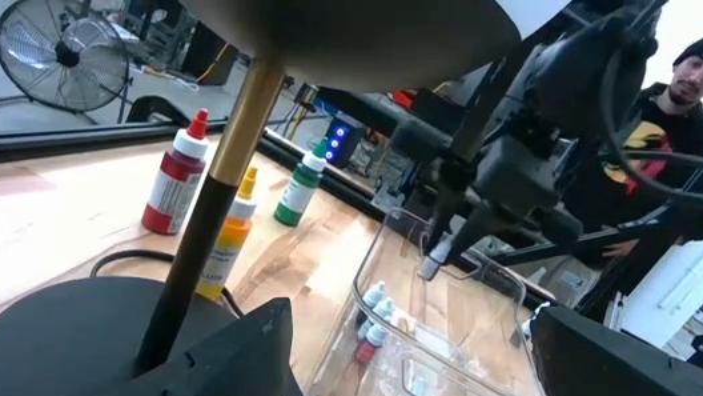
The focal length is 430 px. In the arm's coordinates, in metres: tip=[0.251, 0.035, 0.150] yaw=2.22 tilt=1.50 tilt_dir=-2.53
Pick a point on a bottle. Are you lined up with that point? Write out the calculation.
Bottle: at (183, 164)
Spot straight below the gripper: below the picture
Error right in the picture ~ -0.151 m
Error up in the picture ~ 0.294 m
Picture right, in the arm's axes = (cos(yaw), sin(yaw)) = (cos(2.22), sin(2.22)) = (-0.605, 0.797)
Picture up, in the arm's axes = (-sin(yaw), cos(yaw)) = (-0.797, -0.605)
Move = error right * picture right + error up * picture up = -0.151 * (-0.605, 0.797) + 0.294 * (-0.797, -0.605) = (-0.143, -0.298) m
Target = tip + move = (0.251, 0.035) + (-0.143, -0.298) = (0.108, -0.263) m
Length of the move = sqrt((-0.143)**2 + (-0.298)**2) = 0.331 m
Lined up (within 0.02 m)? 0.331 >= 0.02, so no
